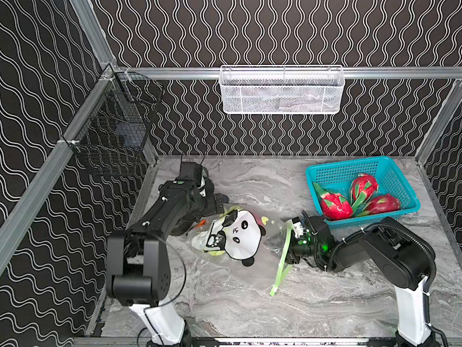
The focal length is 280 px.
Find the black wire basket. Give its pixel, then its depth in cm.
(117, 128), 92.7 cm
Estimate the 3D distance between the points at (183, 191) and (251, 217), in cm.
29.3
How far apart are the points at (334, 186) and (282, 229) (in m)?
0.366
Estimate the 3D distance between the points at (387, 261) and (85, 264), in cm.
83.1
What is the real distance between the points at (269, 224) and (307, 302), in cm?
26.6
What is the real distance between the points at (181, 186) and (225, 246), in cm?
31.8
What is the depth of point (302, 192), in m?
1.111
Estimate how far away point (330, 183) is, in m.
1.118
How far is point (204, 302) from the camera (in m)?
0.851
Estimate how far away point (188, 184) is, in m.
0.691
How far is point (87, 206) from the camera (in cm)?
84.0
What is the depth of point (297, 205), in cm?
108.0
